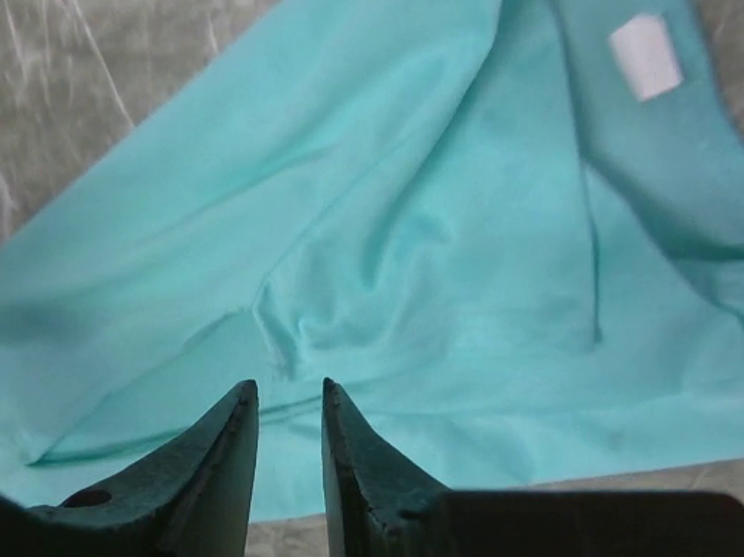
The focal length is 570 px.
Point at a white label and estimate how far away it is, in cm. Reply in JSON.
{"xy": [644, 55], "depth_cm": 18.8}
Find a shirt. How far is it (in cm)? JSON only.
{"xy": [413, 240], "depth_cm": 25.8}
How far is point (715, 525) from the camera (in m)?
0.032
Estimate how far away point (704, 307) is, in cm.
20.6
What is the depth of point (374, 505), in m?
0.071
